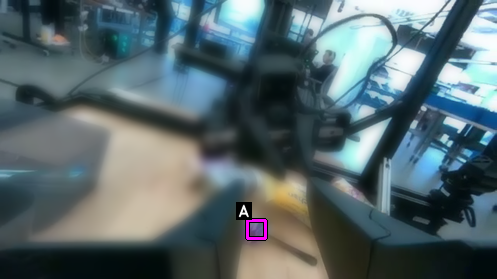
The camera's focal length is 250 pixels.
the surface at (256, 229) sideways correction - left 0.2 centimeters
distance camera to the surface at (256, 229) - 35.8 centimeters
